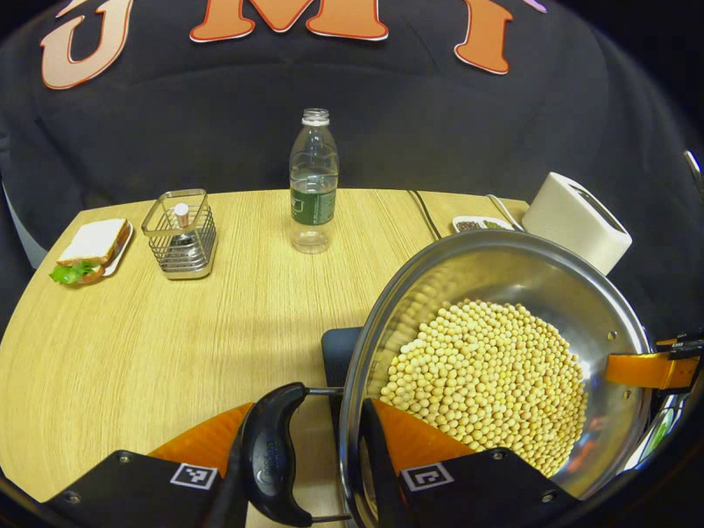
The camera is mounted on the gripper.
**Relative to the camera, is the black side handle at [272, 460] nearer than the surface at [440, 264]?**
Yes

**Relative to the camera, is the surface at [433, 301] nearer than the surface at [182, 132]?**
Yes

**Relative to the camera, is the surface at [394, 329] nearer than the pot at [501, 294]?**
Yes

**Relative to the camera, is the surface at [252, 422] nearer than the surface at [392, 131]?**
Yes

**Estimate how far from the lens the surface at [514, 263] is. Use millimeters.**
192 mm

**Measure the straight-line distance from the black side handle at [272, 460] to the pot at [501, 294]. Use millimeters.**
210 mm

